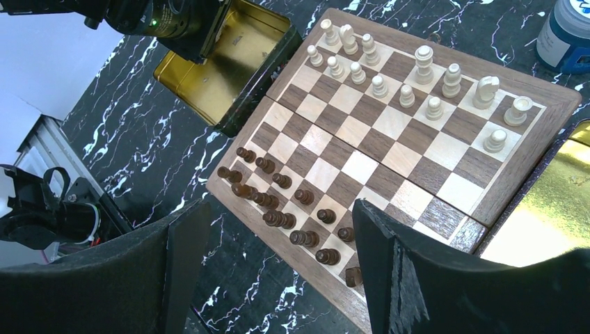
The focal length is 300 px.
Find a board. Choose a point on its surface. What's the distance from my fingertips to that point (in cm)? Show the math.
Where the fingertips would meet: pixel (279, 206), depth ≈ 14.9 cm
Board: pixel (357, 147), depth ≈ 32.6 cm
Forward = object depth − fingertip depth = 32.6 − 14.9 = 17.7 cm
Right of the fingertips ≈ 7.4 cm
Down from the fingertips ≈ -4.2 cm
Distance = √(forward² + right² + down²) = √(17.7² + 7.4² + (-4.2)²) = 19.6 cm
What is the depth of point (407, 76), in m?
0.325
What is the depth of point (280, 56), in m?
0.380
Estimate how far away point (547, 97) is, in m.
0.269
